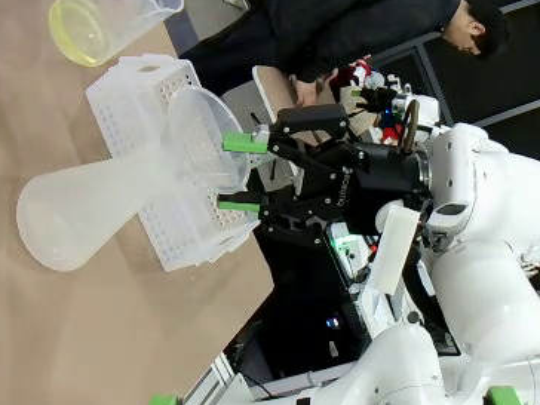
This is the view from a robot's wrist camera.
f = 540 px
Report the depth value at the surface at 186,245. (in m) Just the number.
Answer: 0.684
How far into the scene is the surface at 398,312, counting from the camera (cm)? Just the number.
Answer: 235.2
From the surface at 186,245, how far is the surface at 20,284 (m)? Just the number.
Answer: 0.248
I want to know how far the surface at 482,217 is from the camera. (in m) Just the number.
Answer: 0.476
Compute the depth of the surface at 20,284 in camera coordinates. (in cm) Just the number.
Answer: 47.5
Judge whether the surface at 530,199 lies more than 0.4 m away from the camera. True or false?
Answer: True.
